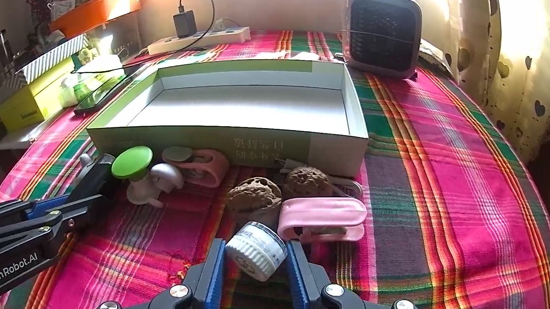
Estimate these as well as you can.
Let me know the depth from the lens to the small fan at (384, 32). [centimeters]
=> 23.4 cm
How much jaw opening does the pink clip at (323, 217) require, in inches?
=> 0.9 in
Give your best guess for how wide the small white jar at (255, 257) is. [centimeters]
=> 2.6 cm
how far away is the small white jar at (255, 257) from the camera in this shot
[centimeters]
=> 10.3 cm
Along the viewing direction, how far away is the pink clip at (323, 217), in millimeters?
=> 116 mm
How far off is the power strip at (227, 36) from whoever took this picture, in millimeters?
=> 440 mm
